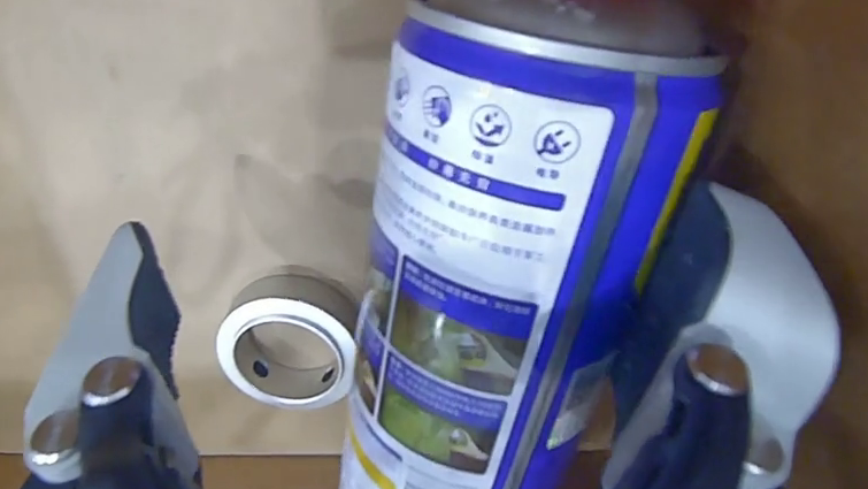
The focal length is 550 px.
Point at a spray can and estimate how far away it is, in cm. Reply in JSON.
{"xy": [552, 94], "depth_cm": 8.3}
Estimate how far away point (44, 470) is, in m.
0.077
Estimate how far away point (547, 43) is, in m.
0.084
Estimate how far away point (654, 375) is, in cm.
8.2
